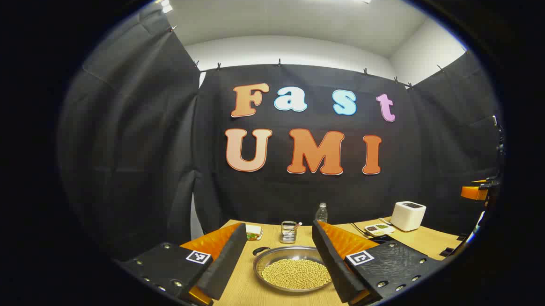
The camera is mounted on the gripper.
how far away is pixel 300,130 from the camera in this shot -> 937 mm
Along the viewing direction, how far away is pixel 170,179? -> 742 mm
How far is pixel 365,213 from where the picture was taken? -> 816 mm
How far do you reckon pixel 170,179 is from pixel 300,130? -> 894 mm
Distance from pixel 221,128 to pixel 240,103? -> 245 mm
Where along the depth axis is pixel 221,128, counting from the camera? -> 985 mm
